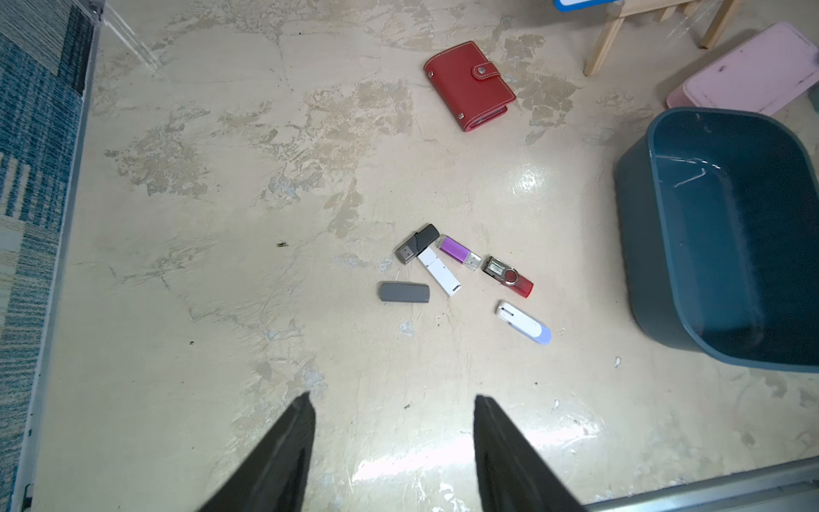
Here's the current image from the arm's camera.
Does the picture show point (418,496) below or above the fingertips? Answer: below
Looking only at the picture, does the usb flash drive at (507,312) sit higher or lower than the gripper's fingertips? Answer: higher
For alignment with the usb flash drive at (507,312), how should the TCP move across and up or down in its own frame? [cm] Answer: right: 11.7 cm, then down: 10.8 cm
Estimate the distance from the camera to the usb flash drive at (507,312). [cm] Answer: approximately 31.0 cm
